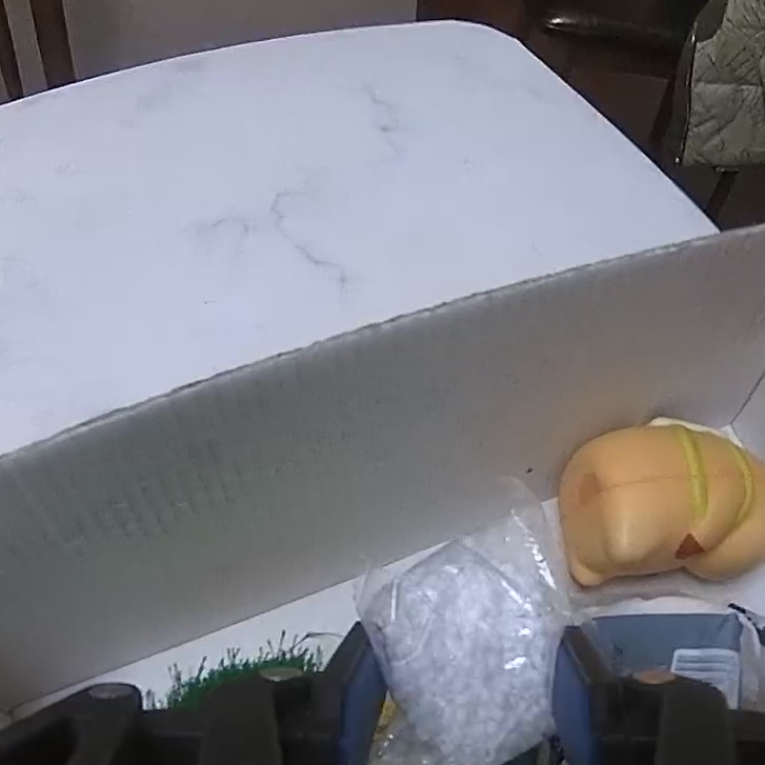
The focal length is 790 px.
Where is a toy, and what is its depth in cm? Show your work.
Location: (649, 498)
Edges: (675, 423), (682, 567)
Span in pixels = sqrt((682 - 675)^2 + (567 - 423)^2) = 144 px
Physical span ≈ 4.2 cm
Depth = focal length * physical span / span in pixels = 790 * 4.2 / 144 = 23.0 cm
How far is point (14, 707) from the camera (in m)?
0.20
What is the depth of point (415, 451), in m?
0.20
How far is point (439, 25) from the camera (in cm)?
42.0
